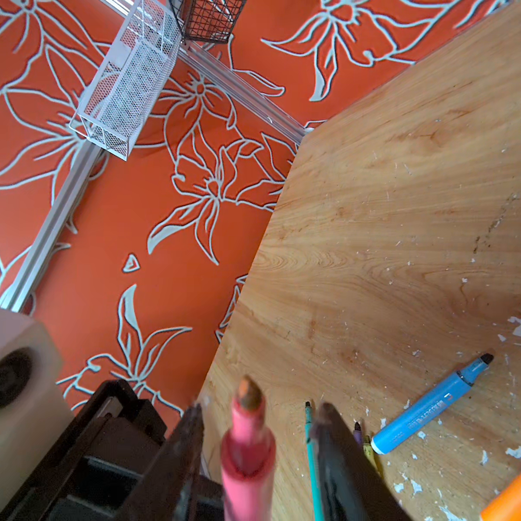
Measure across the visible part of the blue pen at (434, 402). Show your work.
True size ≈ 12.2 cm
Edge pixels: (374, 449), (492, 357)
Size in the image = √((492 - 374)² + (449 - 357)²) = 150 px
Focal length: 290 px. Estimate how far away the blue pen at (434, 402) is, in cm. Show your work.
Depth = focal length · true size / size in the image = 290 · 12.2 / 150 = 23.6 cm
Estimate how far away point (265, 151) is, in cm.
79.6
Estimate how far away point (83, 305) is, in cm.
63.1
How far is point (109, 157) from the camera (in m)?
0.65
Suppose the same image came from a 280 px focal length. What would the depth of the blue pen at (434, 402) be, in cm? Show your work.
Depth = focal length · true size / size in the image = 280 · 12.2 / 150 = 22.8 cm
